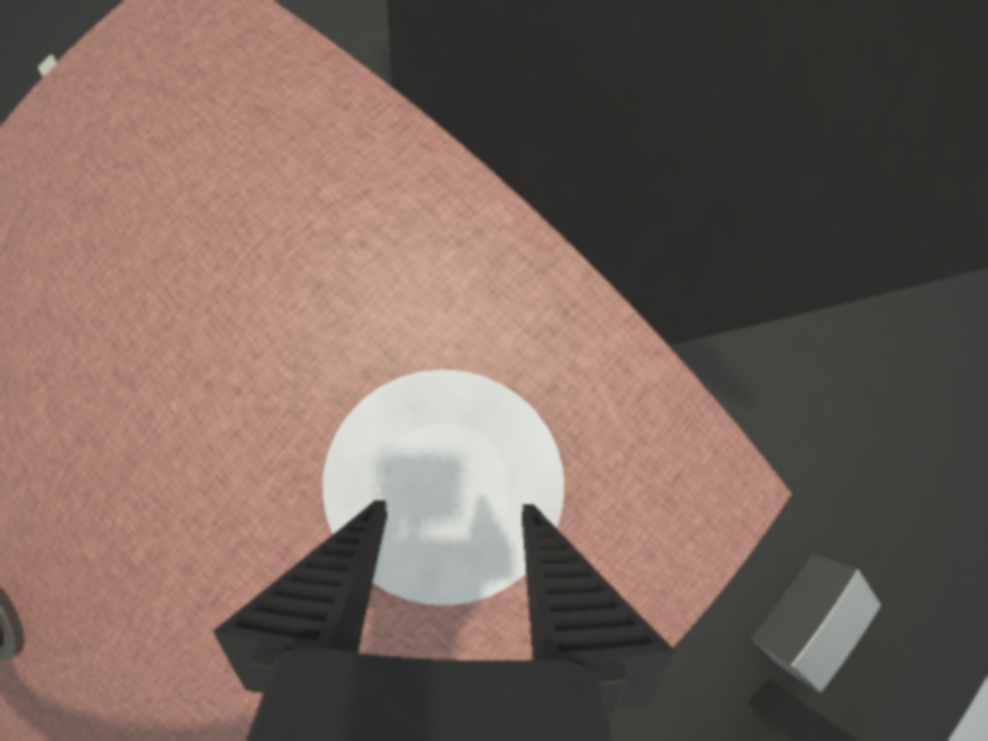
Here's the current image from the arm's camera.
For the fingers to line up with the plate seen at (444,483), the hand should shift 0.017 meters left.
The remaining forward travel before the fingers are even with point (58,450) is 0.105 meters.
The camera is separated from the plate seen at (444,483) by 0.324 meters.
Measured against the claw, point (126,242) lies left.
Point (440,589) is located 0.176 meters from the end effector's fingertips.
